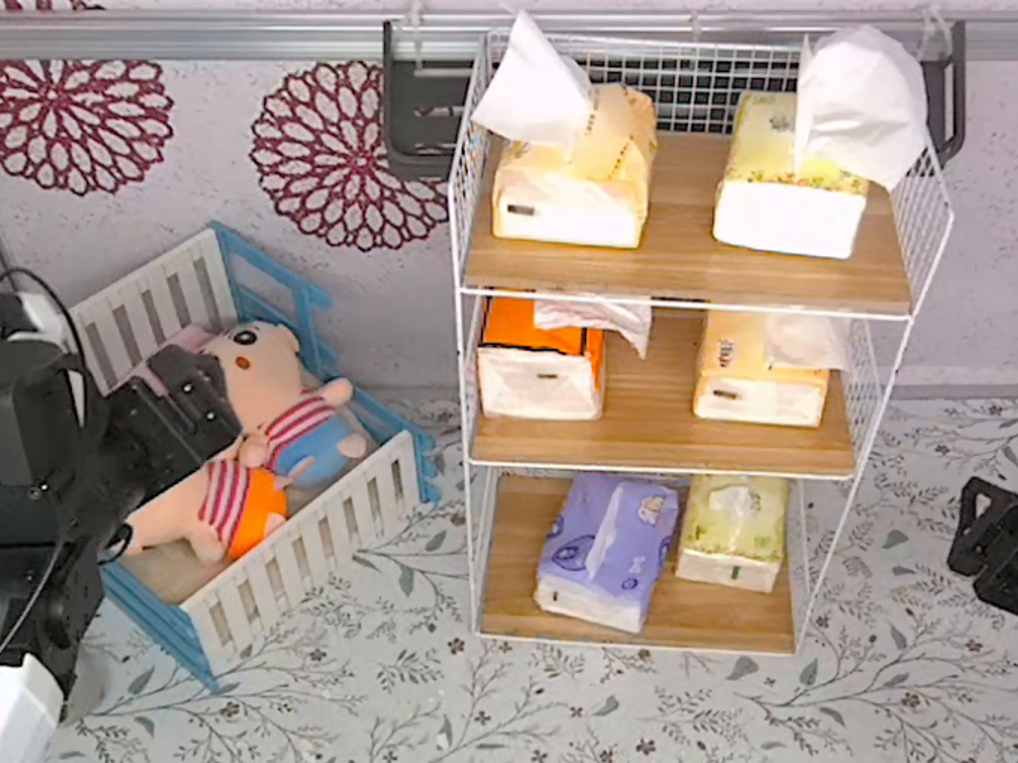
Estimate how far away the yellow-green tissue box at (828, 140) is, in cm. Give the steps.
Physical size: about 15.9 cm
Edge pixels: (805, 256), (851, 24)
Apparent size = sqrt((851 - 805)^2 + (256 - 24)^2) = 237 px
Focal length: about 1120 px
Depth = focal length * physical size / apparent size = 1120 * 15.9 / 237 = 75.1 cm
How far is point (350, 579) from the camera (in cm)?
108.8
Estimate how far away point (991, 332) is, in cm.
124.1
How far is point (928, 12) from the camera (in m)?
0.94
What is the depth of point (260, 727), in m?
0.98
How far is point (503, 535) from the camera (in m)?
1.10
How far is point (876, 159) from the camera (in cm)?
71.0
